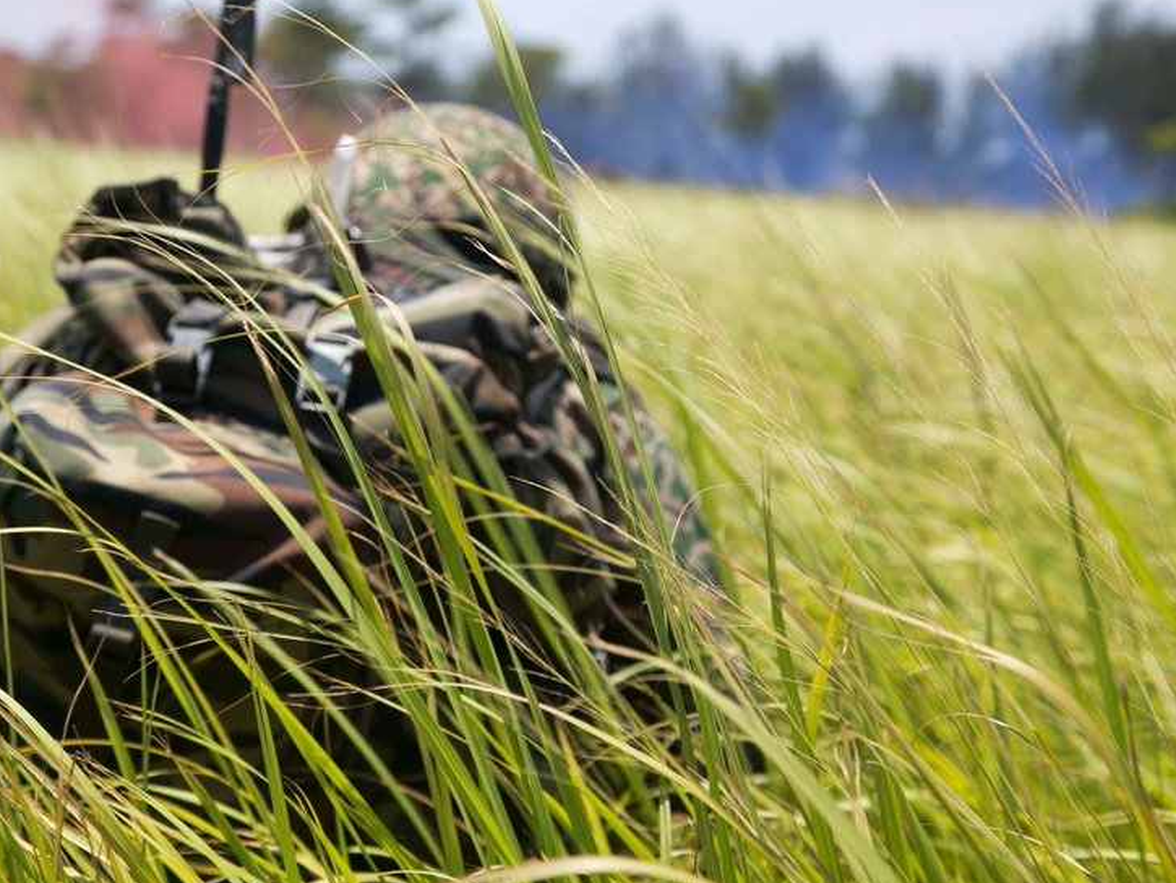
**Question:** Set the gripper width for the camouflage helmet cover: how wide is it? Tell me briefly.
**Answer:** Just about 0.24 m.

**Question:** Tell me the distance between the camouflage helmet cover seen at column 442, row 202 and the camouflage backpack seen at column 234, row 484. Tell me briefly.
**Answer:** Looks like 0.43 m.

